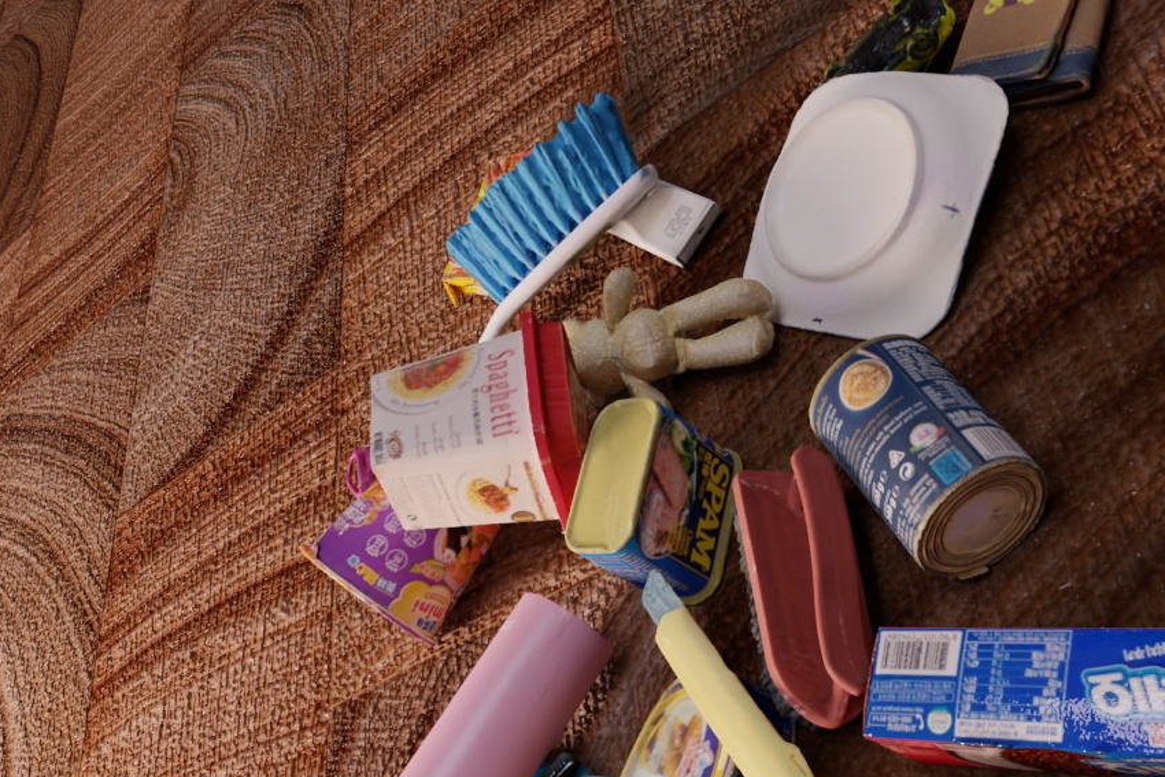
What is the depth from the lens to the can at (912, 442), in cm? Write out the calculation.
Opposite edges: (833, 363), (1011, 549)
Actual size across the line of sight ≈ 13.1 cm
Size in pixels = √((1011 − 833)² + (549 − 363)²) = 257 px
Focal length ≈ 1260 px
Depth = focal length × actual size ÷ size in pixels = 1260 × 13.1 ÷ 257 = 64.2 cm
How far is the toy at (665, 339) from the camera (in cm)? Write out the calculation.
Opposite edges: (563, 327), (772, 307)
Actual size across the line of sight ≈ 13.6 cm
Size in pixels = √((772 − 563)² + (327 − 307)²) = 210 px
Depth = focal length × actual size ÷ size in pixels = 1260 × 13.6 ÷ 210 = 81.6 cm
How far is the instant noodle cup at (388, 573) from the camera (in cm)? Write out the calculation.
Opposite edges: (303, 546), (440, 626)
Actual size across the line of sight ≈ 10.8 cm
Size in pixels = √((440 − 303)² + (626 − 546)²) = 159 px
Depth = focal length × actual size ÷ size in pixels = 1260 × 10.8 ÷ 159 = 85.6 cm
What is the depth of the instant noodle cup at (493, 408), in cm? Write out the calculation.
Opposite edges: (369, 421), (590, 421)
Actual size across the line of sight ≈ 13.7 cm
Size in pixels = 590 − 369 = 221 px
Depth = focal length × actual size ÷ size in pixels = 1260 × 13.7 ÷ 221 = 78.1 cm
